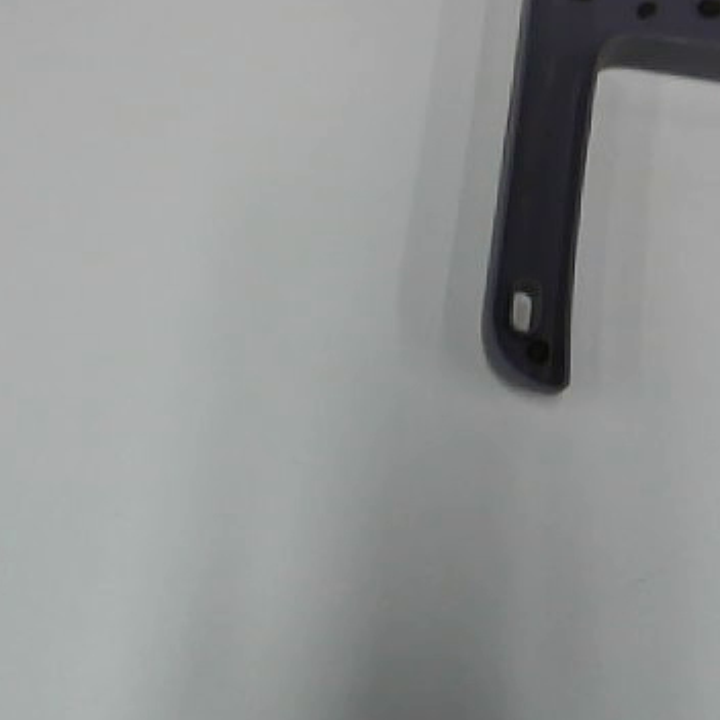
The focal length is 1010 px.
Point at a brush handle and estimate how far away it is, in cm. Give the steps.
Location: (536, 219)
Edges: (497, 216), (577, 223)
Apparent size = √((577 - 497)² + (223 - 216)²) = 80 px
Actual size ≈ 2.9 cm
Depth = focal length × actual size / apparent size = 1010 × 2.9 / 80 = 36.6 cm
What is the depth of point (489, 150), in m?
0.390
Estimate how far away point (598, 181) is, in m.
0.388
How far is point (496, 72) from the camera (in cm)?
40.4
